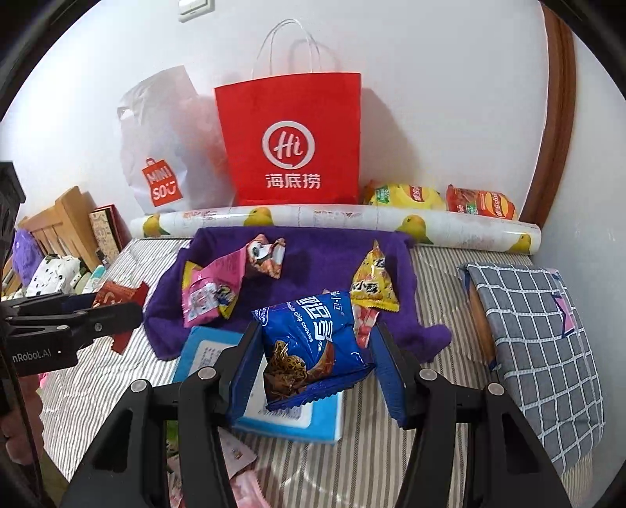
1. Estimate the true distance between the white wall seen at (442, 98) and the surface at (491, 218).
251 mm.
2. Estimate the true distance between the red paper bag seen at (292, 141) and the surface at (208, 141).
168 mm.
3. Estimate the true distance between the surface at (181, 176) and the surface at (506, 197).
671 mm.
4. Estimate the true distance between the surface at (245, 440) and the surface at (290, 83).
442 mm.
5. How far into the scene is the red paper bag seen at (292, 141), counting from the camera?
336 mm.
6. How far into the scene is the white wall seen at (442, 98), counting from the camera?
338 mm.
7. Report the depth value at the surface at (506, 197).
405 mm.
